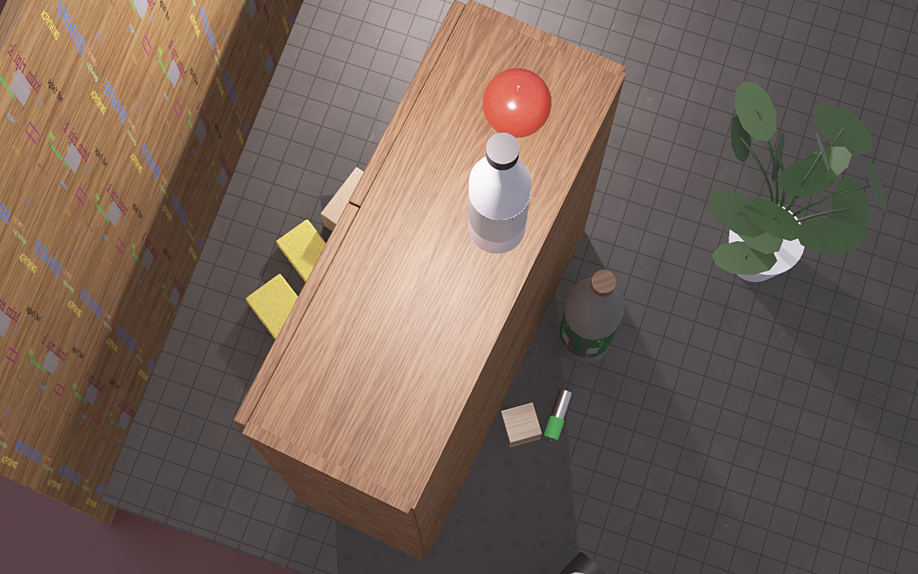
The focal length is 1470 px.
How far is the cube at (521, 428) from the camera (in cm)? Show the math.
Physical size ≈ 5.0 cm
Edges: (515, 407), (525, 442)
Apparent size = sqrt((525 - 515)^2 + (442 - 407)^2) = 36 px
Depth = focal length * physical size / apparent size = 1470 * 5.0 / 36 = 204.2 cm
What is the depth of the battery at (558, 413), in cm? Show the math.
Physical size ≈ 7.2 cm
Edges: (550, 439), (566, 391)
Apparent size = sqrt((566 - 550)^2 + (439 - 391)^2) = 51 px
Depth = focal length * physical size / apparent size = 1470 * 7.2 / 51 = 207.5 cm
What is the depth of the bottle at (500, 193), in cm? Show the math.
Physical size ≈ 5.8 cm
Edges: (469, 192), (530, 194)
Apparent size = sqrt((530 - 469)^2 + (194 - 192)^2) = 61 px
Depth = focal length * physical size / apparent size = 1470 * 5.8 / 61 = 139.8 cm
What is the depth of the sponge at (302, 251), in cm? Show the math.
Physical size ≈ 5.8 cm
Edges: (289, 262), (321, 238)
Apparent size = sqrt((321 - 289)^2 + (262 - 238)^2) = 40 px
Depth = focal length * physical size / apparent size = 1470 * 5.8 / 40 = 213.2 cm
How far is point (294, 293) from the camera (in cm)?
208.3
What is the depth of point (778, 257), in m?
2.03
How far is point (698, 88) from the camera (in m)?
2.20
